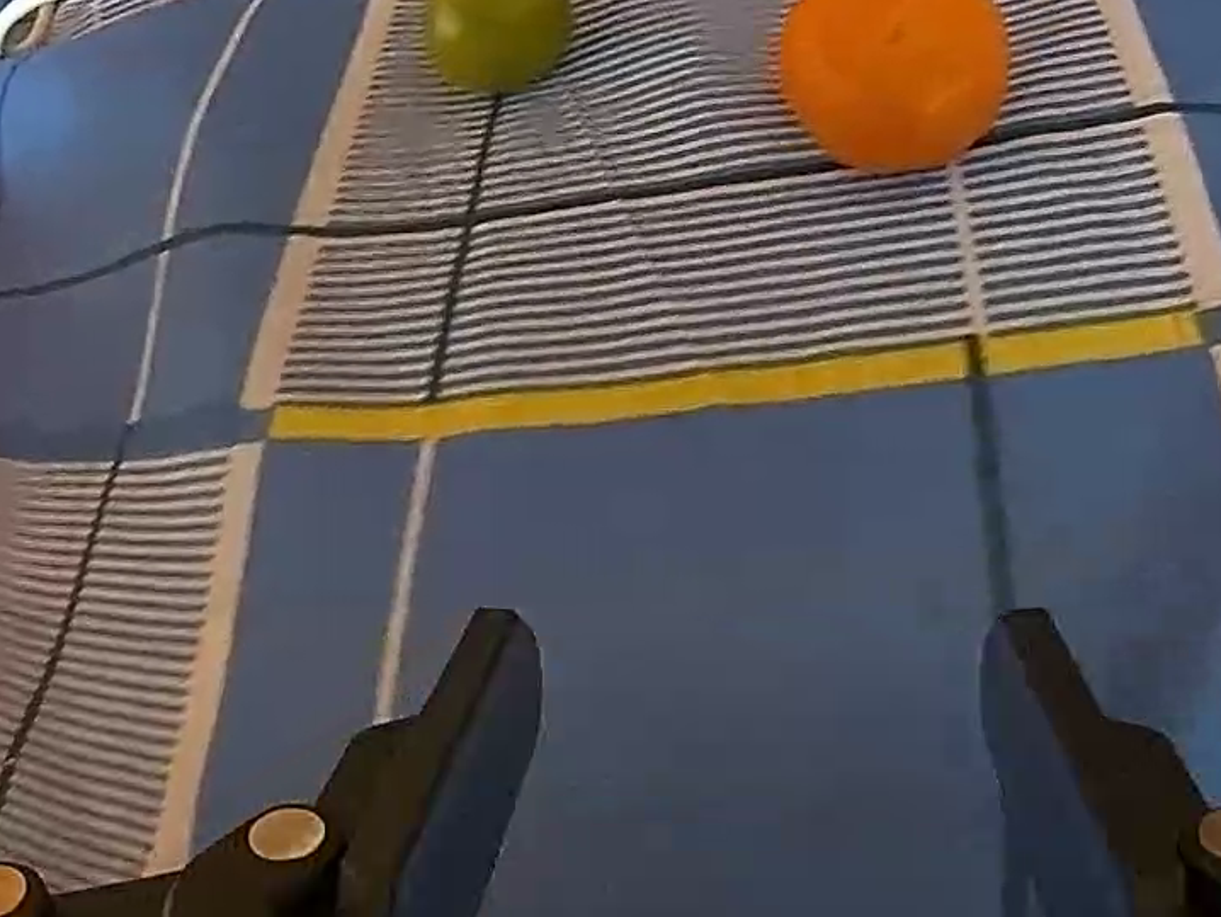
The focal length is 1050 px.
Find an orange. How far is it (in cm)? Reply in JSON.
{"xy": [888, 41], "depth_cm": 16.5}
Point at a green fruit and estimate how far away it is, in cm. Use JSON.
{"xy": [502, 11], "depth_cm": 20.7}
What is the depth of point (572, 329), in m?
0.18
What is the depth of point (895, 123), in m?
0.17
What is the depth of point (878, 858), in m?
0.12
